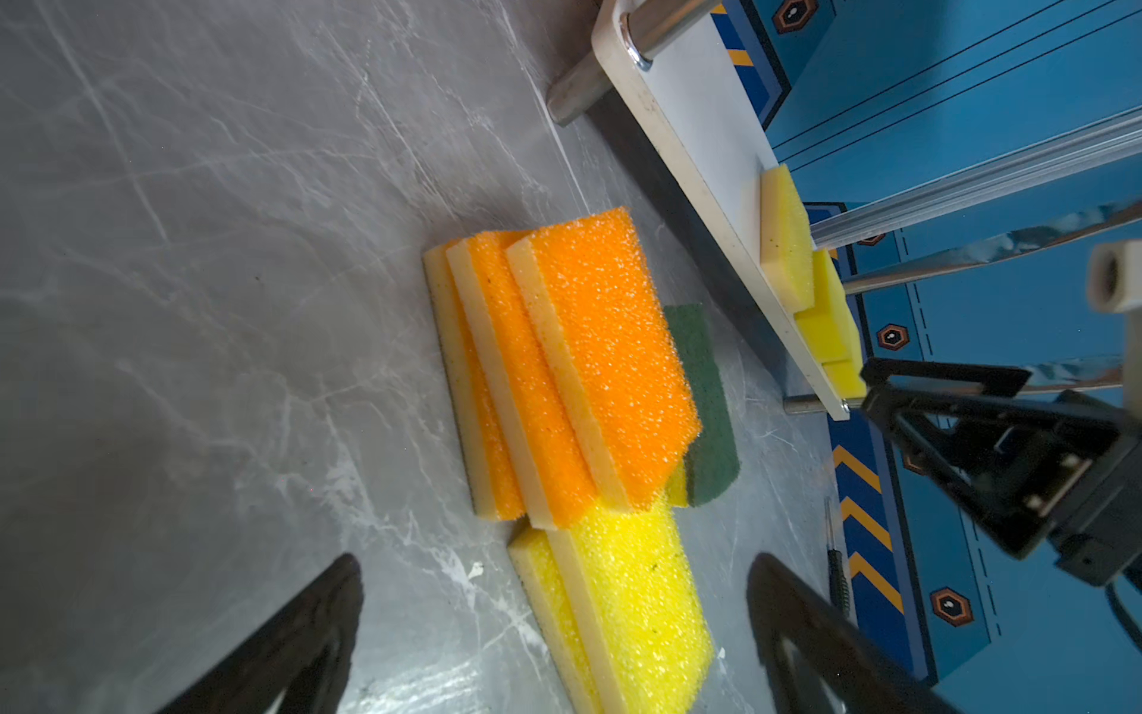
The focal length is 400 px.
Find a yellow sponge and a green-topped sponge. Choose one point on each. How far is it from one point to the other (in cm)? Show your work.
Yellow sponge: pixel (787, 239), depth ≈ 33.6 cm
Green-topped sponge: pixel (699, 482), depth ≈ 23.3 cm
Offset in the image plane ≈ 19.3 cm
Depth offset = 33.6 - 23.3 = 10.3 cm
Distance = √(offset in the image plane² + depth offset²) = √(19.3² + 10.3²) = 21.9 cm
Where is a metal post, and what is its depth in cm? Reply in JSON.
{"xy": [981, 177], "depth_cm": 65.2}
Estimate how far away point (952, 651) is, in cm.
56.6
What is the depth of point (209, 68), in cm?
13.8
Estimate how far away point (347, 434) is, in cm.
14.9
